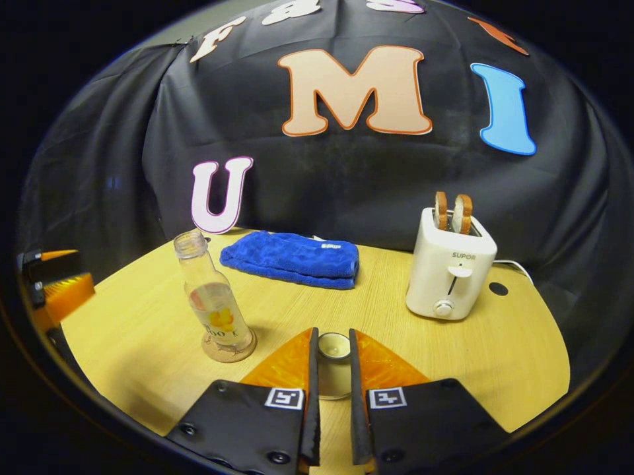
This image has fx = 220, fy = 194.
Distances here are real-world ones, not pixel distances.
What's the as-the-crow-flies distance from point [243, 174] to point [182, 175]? 36.0 cm
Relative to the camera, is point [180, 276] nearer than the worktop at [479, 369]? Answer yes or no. No
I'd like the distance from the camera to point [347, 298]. 37.3 cm
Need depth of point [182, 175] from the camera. 72.3 cm
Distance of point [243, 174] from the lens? 61.3 cm
